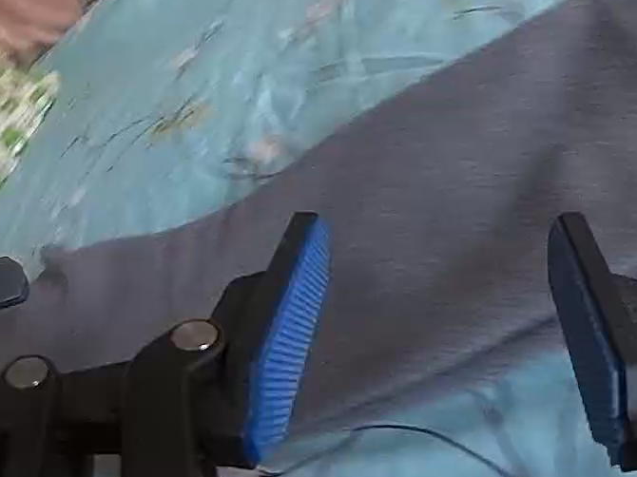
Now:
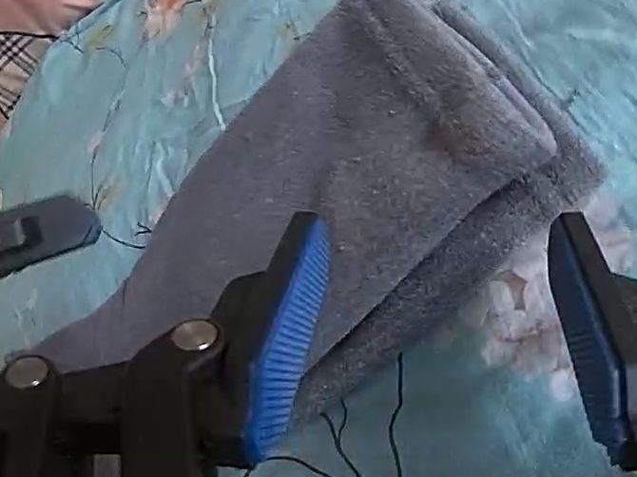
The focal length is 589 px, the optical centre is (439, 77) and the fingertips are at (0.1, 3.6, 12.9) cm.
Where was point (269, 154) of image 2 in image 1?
[478, 118]
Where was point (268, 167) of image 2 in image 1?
[474, 131]
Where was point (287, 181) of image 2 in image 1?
[497, 149]
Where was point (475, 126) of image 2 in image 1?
out of view
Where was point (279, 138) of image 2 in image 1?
[493, 104]
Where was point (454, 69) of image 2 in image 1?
out of view
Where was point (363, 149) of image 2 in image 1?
[606, 136]
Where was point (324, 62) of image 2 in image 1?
[564, 44]
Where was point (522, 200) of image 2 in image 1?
out of view
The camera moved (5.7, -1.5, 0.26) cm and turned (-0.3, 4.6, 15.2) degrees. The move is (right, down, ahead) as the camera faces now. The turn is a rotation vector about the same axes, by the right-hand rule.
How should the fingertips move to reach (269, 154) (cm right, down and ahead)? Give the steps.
Match in image 1: (478, 118)
Lens distortion: small
With the camera's turn undone = (478, 118) rotated by (0.3, -4.6, -15.2) degrees = (440, 109)
Shift in x = 440 - 269 = 171 px
Pixels from centre = 440 - 439 = 1 px
Depth = (focal length * move right - pixels from centre * move ahead) / shift = (589 * 5.7 - 1 * 0.26) / 171 = (3357.3 - 0.26) / 171 = 3357.04 / 171 = 19.6 cm
Right of the camera: about -5.9 cm
Down from the camera: about 2.6 cm
Offset = (right, down, depth) - fingertips = (-5.9, 2.6, 19.6) - (0.1, 3.6, 12.9) = (-6.0, -1.0, 6.7) cm
Is that point where the fingertips would close? no
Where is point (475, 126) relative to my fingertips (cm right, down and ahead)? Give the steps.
Match in image 1: out of view, so can't triangulate
Depth: about 14.1 cm
Right of the camera = (x - centre x) * depth / focal length = (475 - 439) * 14.1 / 589 = 0.9 cm
Down from the camera = (y - centre y) * depth / focal length = (126 - 77) * 14.1 / 589 = 1.2 cm
Offset = (right, down, depth) - fingertips = (0.9, 1.2, 14.1) - (0.1, 3.6, 12.9) = (0.8, -2.4, 1.2) cm
Is that point where the fingertips would close? no
